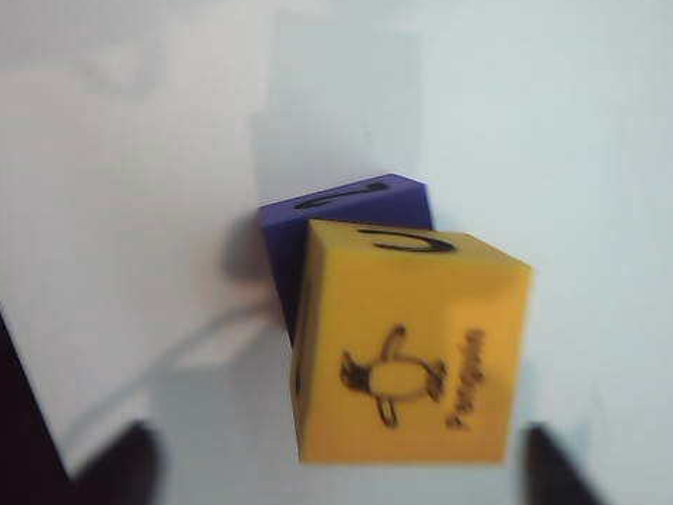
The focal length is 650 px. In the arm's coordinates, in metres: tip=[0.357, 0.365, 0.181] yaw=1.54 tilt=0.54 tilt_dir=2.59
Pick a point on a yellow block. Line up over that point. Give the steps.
Yellow block: at (411, 327)
Spot straight below the gripper: (298, 335)
Offset right in the image: about 0.024 m
Offset up in the image: about 0.003 m
Image right, in the arm's axes = (cos(yaw), sin(yaw)) = (cos(1.54), sin(1.54)) = (0.031, 1.000)
Image up, in the arm's axes = (-sin(yaw), cos(yaw)) = (-1.000, 0.031)
Move = offset right * image right + offset up * image up = 0.024 * (0.031, 1.000) + 0.003 * (-1.000, 0.031) = (-0.002, 0.024) m
Target = tip + move = (0.357, 0.365) + (-0.002, 0.024) = (0.355, 0.389) m
Distance to move = sqrt((-0.002)^2 + 0.024^2) = 0.024 m
Lined up to begin with (within 0.02 m)? 0.024 >= 0.02, so no
